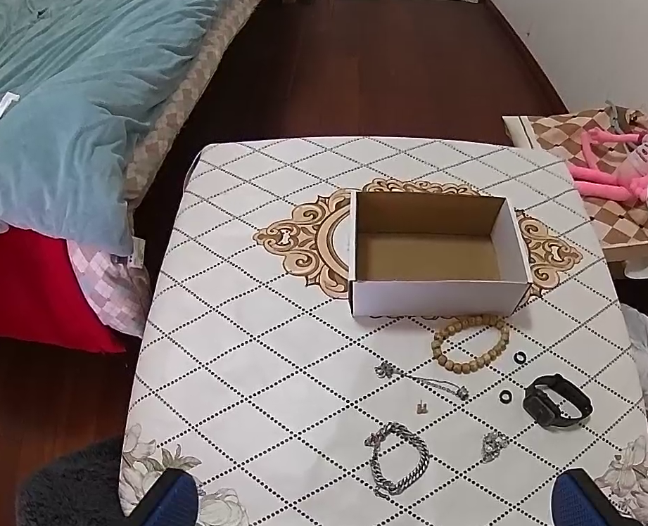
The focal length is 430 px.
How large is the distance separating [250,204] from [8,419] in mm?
935

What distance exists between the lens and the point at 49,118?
50.3 cm

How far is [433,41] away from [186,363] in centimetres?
188.6

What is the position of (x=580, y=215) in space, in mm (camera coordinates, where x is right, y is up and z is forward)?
(359, 82, 538)

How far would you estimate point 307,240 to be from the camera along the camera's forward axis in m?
0.529

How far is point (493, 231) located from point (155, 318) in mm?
419

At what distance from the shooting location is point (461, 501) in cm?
34.0

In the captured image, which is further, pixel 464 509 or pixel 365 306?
pixel 365 306

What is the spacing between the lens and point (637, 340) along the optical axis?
0.720 m

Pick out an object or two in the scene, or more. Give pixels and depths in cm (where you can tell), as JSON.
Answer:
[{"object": "black watch band", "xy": [556, 401]}, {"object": "small table", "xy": [257, 318], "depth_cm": 46.9}, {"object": "small silver charm", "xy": [492, 445], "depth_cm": 36.6}, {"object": "thin silver necklace", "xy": [422, 380]}, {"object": "blue quilt", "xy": [17, 122]}, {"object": "silver chain bracelet", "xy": [401, 467]}]

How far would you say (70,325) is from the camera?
680mm

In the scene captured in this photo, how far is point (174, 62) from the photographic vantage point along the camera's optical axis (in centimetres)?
73.2

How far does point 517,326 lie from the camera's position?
44.3 centimetres

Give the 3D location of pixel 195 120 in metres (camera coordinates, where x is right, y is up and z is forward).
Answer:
(-0.472, 0.533, 1.480)

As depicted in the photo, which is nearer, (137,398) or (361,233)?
(137,398)

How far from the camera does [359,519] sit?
339 mm

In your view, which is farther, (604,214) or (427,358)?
(604,214)

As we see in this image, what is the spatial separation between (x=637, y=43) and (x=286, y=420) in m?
1.248
